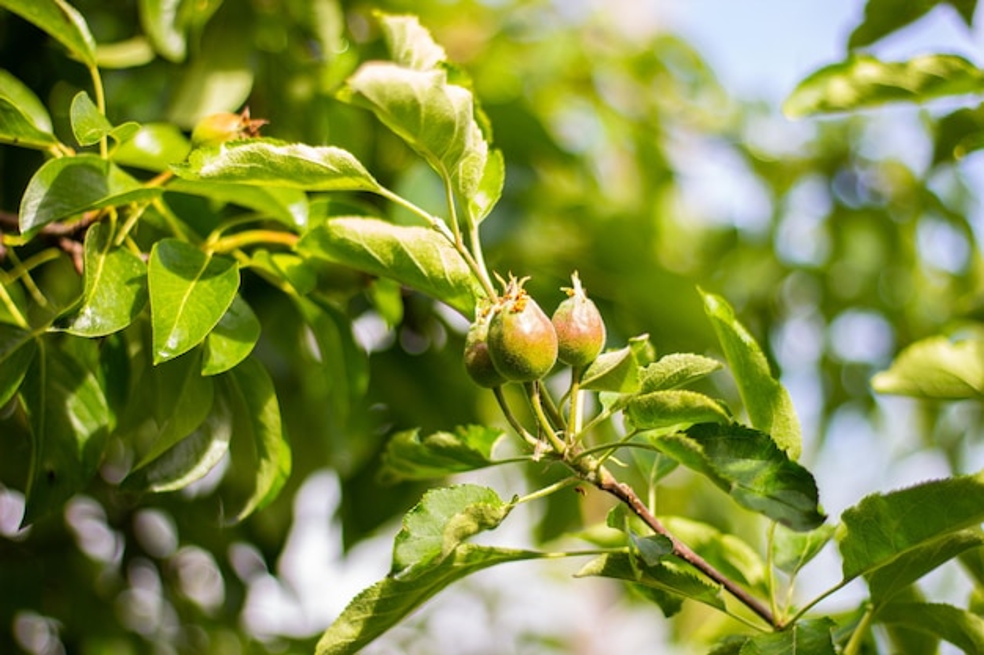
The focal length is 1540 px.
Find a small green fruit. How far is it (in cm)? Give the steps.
Location: (521, 336)
Edge pixels: (511, 278), (528, 380)
Size in the image = sqrt((528 - 511)^2 + (380 - 278)^2) = 103 px
Physical size ≈ 2.9 cm
Depth = focal length * physical size / size in the image = 1540 * 2.9 / 103 = 43.4 cm
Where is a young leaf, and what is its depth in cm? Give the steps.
Location: (279, 167)
Edge pixels: (173, 165), (374, 178)
Size in the image = sqrt((374 - 173)^2 + (178 - 165)^2) = 201 px
Physical size ≈ 6.2 cm
Depth = focal length * physical size / size in the image = 1540 * 6.2 / 201 = 47.5 cm
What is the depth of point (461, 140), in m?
0.478
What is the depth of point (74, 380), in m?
0.517
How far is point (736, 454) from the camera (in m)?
0.432
